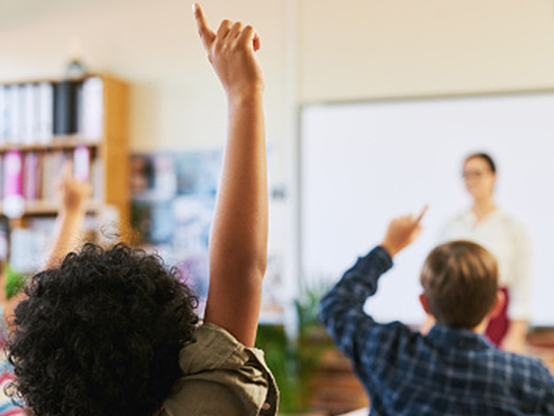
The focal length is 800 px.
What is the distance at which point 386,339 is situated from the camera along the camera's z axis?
1360 millimetres

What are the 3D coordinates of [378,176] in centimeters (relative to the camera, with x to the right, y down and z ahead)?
(50, -16, 398)

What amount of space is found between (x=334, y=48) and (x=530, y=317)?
5.30 feet

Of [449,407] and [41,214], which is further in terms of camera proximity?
[41,214]

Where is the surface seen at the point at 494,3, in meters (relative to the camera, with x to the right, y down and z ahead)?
(1.03, -0.97, 3.84)

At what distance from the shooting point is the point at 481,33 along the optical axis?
152 inches

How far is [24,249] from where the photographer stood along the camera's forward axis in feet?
16.1

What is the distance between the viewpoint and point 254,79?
2.65 feet

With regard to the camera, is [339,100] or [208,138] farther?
[208,138]

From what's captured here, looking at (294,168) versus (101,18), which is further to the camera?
(101,18)

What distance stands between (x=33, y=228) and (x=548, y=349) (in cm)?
310

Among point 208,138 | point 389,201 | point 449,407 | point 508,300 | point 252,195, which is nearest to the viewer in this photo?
point 252,195

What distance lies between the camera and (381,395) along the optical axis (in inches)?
54.3

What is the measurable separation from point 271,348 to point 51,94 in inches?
83.0

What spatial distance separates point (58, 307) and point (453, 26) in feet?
11.5

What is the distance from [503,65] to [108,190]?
7.68ft

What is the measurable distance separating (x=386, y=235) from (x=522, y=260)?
79.3 inches

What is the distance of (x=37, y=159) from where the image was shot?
4917mm

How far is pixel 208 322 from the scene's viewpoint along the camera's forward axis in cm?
75

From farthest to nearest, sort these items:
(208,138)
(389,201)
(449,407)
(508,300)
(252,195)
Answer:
(208,138) → (389,201) → (508,300) → (449,407) → (252,195)

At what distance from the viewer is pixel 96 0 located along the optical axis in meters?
5.07

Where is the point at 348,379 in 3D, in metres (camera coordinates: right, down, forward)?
(0.37, 0.88, 4.12)

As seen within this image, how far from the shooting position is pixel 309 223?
4098 mm
